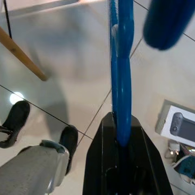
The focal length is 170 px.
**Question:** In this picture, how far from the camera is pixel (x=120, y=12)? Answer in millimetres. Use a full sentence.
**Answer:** The depth of pixel (x=120, y=12) is 62 millimetres.

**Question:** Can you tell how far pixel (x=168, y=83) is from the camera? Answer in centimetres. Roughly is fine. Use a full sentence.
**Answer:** The z-distance from the camera to pixel (x=168, y=83) is 64 centimetres.

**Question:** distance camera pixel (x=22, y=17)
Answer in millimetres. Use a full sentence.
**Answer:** The camera is separated from pixel (x=22, y=17) by 605 millimetres.

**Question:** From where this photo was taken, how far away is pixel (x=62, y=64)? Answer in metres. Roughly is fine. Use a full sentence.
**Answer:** Pixel (x=62, y=64) has a depth from the camera of 0.63 metres.

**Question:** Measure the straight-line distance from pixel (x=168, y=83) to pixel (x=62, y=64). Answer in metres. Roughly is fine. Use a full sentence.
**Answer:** The vector from pixel (x=168, y=83) to pixel (x=62, y=64) has a length of 0.42 metres.

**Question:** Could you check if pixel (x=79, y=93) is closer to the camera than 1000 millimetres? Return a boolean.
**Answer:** true

